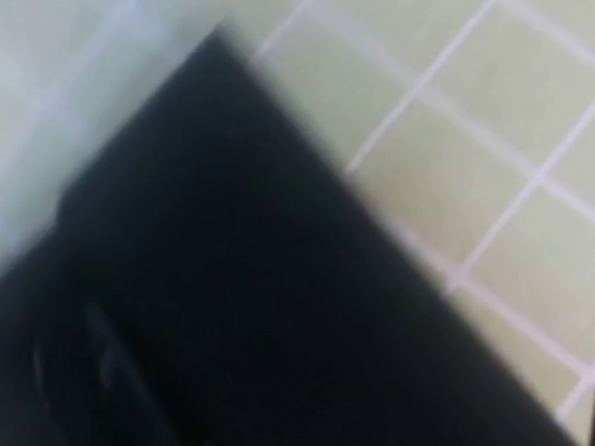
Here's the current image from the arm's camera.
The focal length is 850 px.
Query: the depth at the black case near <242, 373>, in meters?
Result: 0.263 metres
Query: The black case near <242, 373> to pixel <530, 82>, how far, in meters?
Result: 0.141 metres
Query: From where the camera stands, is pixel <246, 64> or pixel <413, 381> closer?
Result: pixel <413, 381>
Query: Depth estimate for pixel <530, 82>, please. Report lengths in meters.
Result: 0.298 metres
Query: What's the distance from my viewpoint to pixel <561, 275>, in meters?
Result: 0.281 metres
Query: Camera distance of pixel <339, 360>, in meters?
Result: 0.260 metres
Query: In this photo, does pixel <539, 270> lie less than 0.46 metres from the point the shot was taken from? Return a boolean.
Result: true
